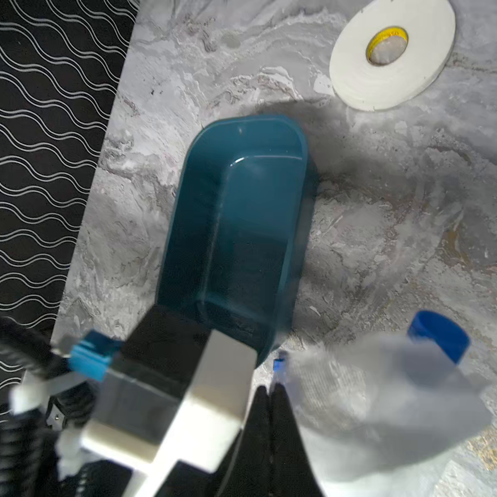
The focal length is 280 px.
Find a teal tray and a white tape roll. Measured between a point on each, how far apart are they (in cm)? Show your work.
Teal tray: at (243, 211), depth ≈ 36.1 cm
White tape roll: at (373, 87), depth ≈ 29.3 cm
Offset across the image ≈ 18.5 cm
Depth offset = 36.1 - 29.3 = 6.8 cm
Straight-line distance = √(offset across the image² + depth offset²) = √(18.5² + 6.8²) = 19.7 cm
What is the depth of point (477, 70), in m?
0.256
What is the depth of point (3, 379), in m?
0.563
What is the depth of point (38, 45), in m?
0.509
